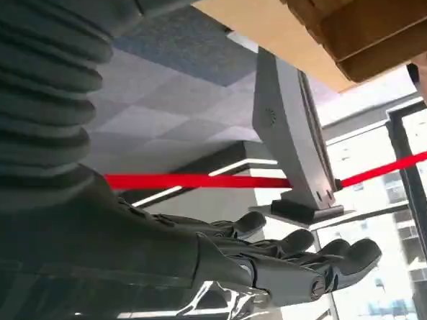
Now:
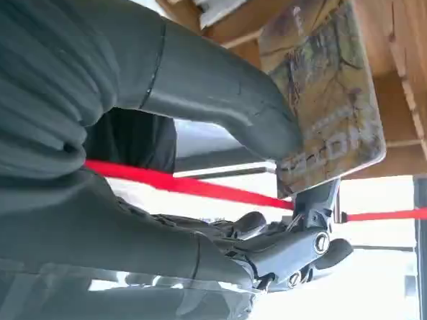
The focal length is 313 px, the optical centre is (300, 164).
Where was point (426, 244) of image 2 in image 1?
[418, 198]
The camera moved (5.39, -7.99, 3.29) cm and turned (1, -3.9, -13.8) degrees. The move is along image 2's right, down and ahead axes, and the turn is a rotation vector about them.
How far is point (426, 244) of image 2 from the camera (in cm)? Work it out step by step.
In image 1: (418, 198)
Lens distortion: small
Without the rotation = (418, 198) rotated by (-1, 3.9, 13.8) degrees = (430, 235)
Shift in y = 235 − 244 = -9 px, too small to triangulate
Estimated depth ≈ 323.5 cm
